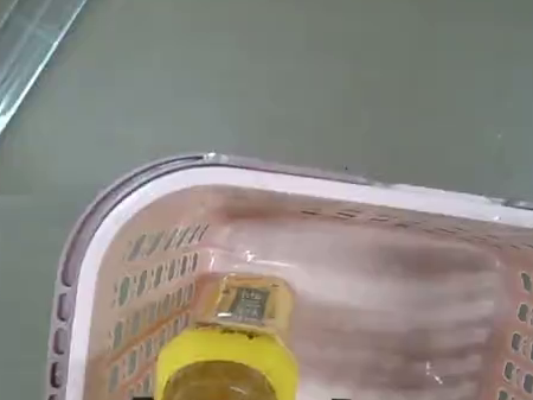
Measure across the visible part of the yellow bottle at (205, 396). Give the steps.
True size ~ 5.6 cm
Edge pixels: (156, 396), (294, 396)
Size in pixels = 294 - 156 = 138 px
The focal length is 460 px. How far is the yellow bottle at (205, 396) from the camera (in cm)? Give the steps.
Depth = focal length * true size / size in pixels = 460 * 5.6 / 138 = 18.7 cm
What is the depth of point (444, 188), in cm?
34.8
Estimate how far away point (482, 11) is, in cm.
33.0
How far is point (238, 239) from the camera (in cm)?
34.5
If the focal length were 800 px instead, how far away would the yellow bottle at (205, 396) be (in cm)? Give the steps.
Depth = focal length * true size / size in pixels = 800 * 5.6 / 138 = 32.5 cm
